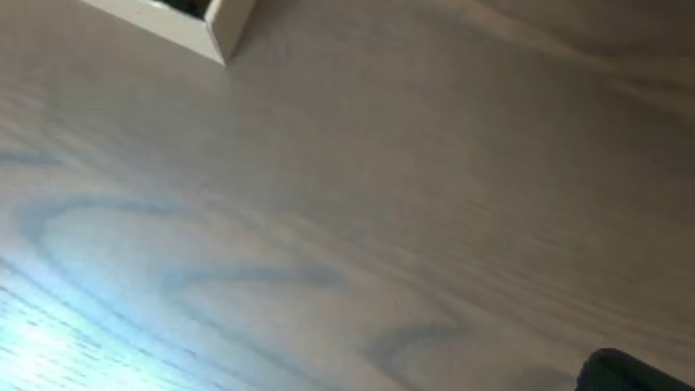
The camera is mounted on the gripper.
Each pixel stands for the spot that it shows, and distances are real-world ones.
| the spot at pixel (x=56, y=225) / the spot at pixel (x=13, y=178) distance | 1.7 in |
| the spot at pixel (x=204, y=218) / the spot at pixel (x=180, y=253) distance | 1.1 in |
| the spot at pixel (x=594, y=31) / the spot at pixel (x=618, y=25) distance | 0.6 in |
| the spot at pixel (x=204, y=218) depth from viewpoint | 16.4 in |
| the spot at pixel (x=618, y=25) z distance from camera | 17.6 in |
